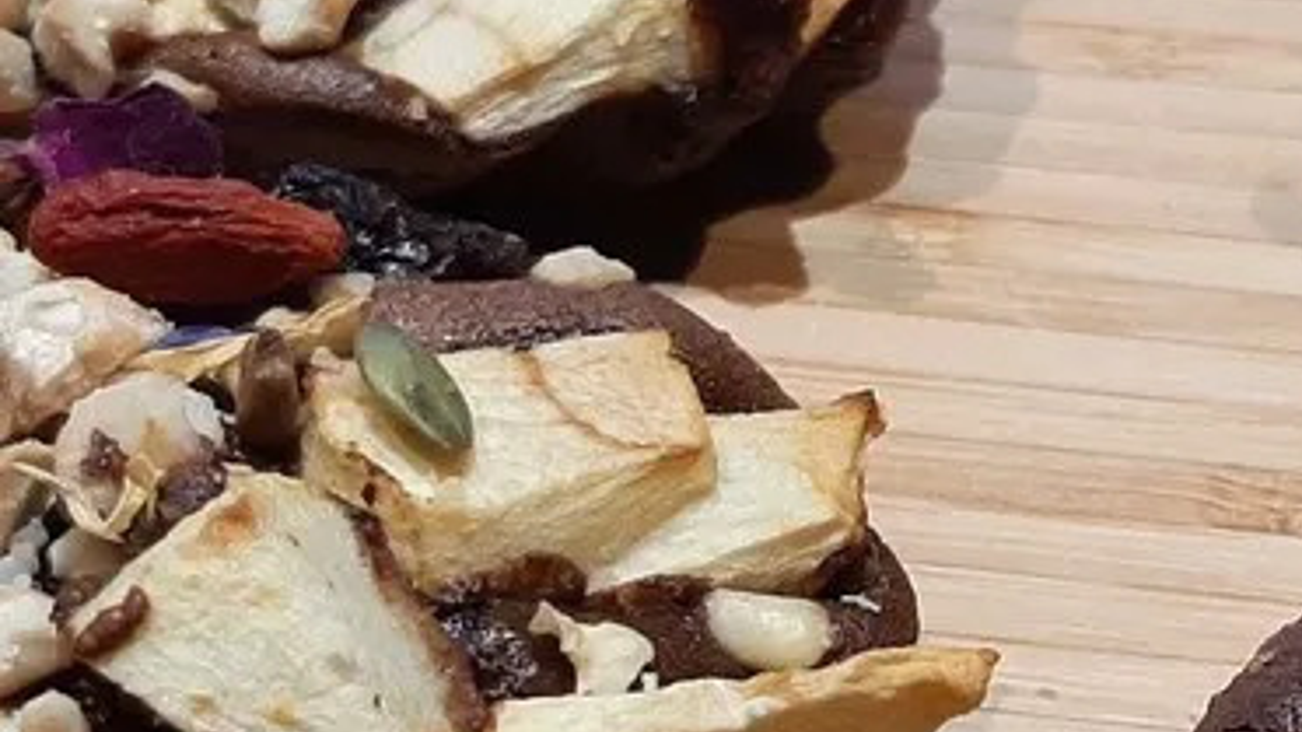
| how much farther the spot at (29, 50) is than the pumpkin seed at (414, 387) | 3.7 cm. |
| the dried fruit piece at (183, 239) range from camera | 26.0 cm. |
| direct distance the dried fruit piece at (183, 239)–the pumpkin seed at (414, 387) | 2.7 cm. |
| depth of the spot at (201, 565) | 22.8 cm. |
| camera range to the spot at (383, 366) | 24.0 cm. |
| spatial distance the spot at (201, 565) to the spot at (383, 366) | 1.8 cm. |
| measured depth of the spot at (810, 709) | 23.4 cm. |
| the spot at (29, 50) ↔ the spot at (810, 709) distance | 7.4 cm. |
